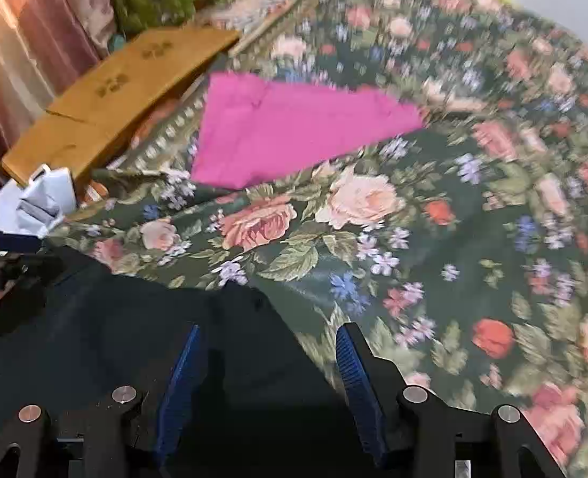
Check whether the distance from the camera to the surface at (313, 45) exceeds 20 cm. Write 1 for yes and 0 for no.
1
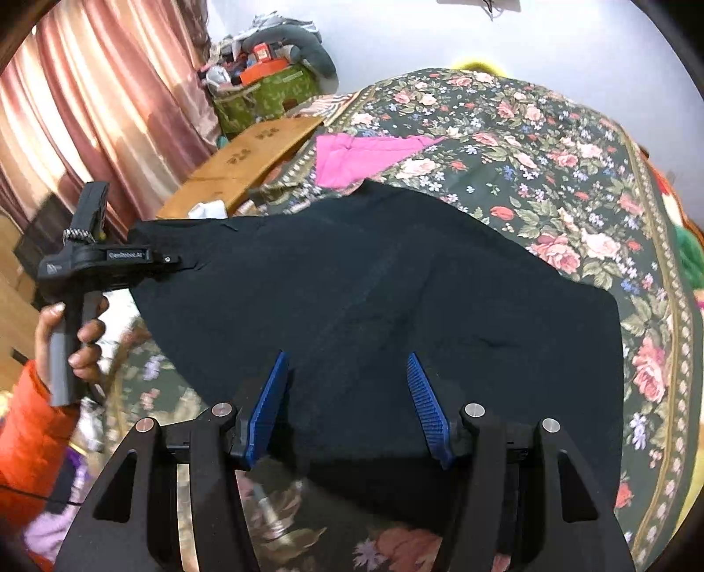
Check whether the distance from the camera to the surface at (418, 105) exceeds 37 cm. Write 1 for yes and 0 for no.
1
